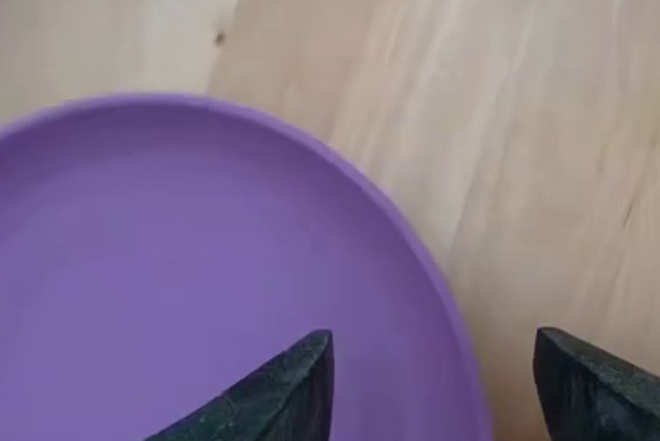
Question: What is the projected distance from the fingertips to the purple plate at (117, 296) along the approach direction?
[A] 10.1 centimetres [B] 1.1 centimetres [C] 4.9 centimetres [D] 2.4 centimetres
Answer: [C]

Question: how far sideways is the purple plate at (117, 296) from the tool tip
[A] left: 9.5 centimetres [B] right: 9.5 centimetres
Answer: [A]

